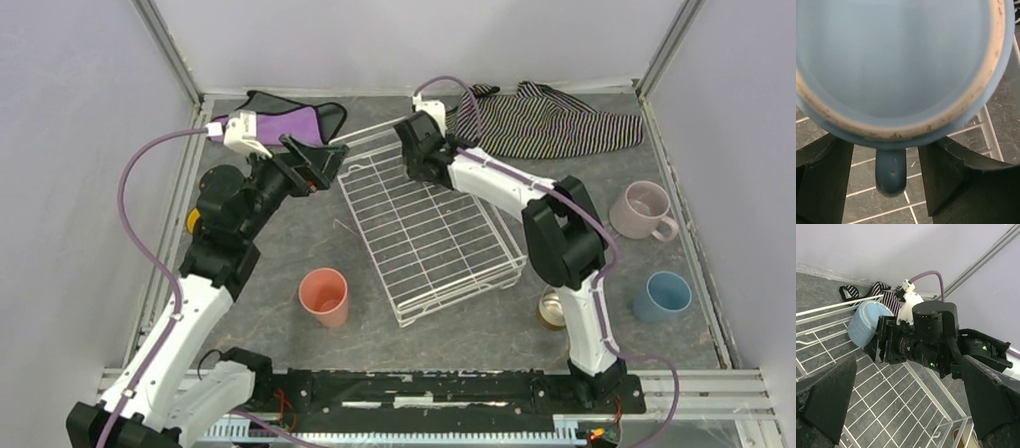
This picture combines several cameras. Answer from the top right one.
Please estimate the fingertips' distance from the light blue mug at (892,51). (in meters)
0.080
